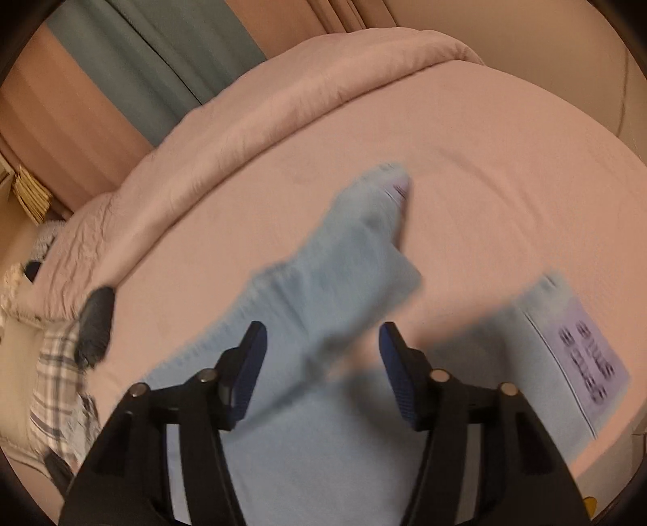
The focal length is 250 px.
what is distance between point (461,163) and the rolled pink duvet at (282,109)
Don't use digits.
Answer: Thirty-five centimetres.
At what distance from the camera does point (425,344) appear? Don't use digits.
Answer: Seventeen centimetres.
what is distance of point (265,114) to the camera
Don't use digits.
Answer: Forty-two centimetres.
